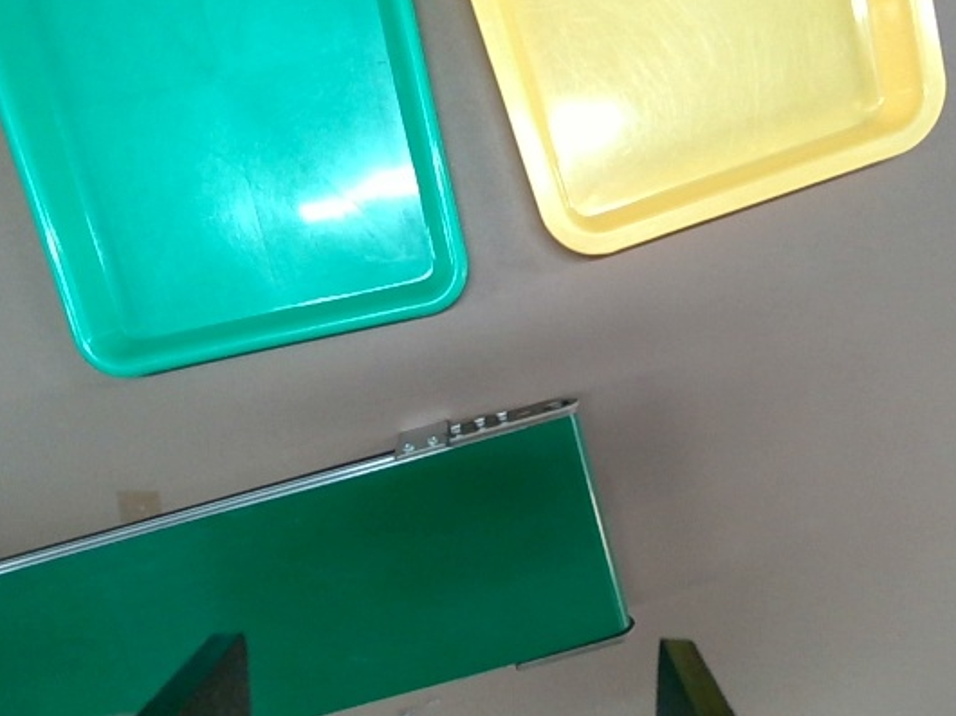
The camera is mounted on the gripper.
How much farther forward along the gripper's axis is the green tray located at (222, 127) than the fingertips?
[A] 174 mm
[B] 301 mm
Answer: [B] 301 mm
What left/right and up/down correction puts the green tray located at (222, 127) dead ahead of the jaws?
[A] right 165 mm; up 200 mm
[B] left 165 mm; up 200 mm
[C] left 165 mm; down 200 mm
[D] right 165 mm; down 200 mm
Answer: [B] left 165 mm; up 200 mm
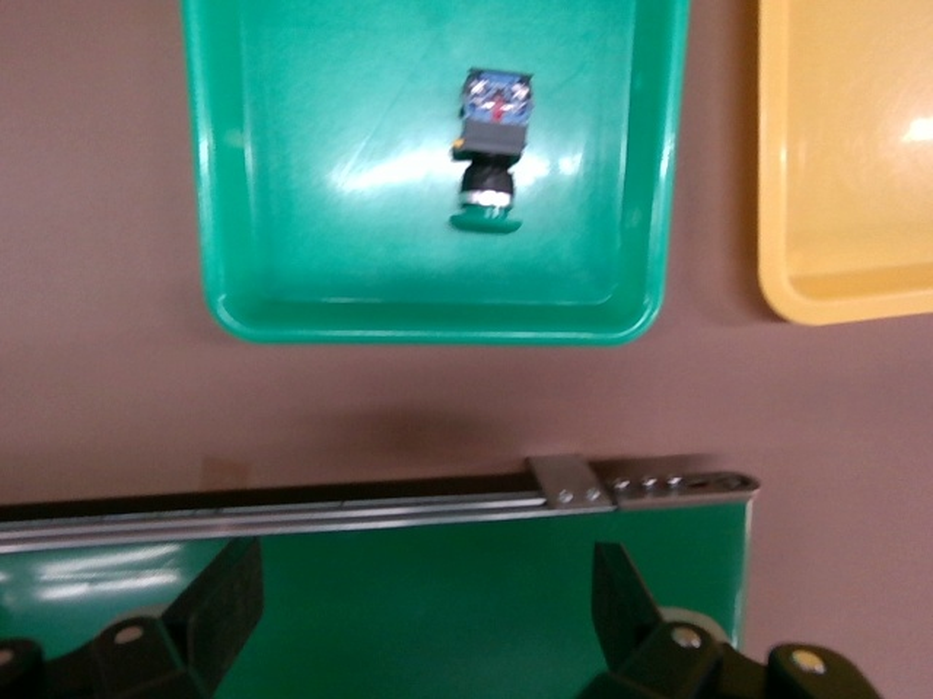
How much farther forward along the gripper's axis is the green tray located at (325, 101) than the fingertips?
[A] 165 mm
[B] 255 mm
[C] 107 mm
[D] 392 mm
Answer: [A] 165 mm
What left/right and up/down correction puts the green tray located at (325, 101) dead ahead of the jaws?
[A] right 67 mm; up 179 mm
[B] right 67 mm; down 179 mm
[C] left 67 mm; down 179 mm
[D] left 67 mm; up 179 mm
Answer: [D] left 67 mm; up 179 mm
